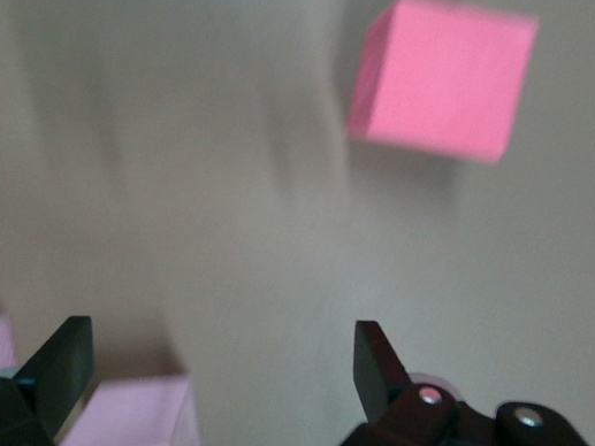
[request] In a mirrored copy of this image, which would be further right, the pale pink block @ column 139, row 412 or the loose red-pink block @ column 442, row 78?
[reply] the pale pink block
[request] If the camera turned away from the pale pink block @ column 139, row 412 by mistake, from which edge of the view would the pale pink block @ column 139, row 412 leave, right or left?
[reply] left
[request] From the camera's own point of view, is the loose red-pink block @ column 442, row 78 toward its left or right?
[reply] right
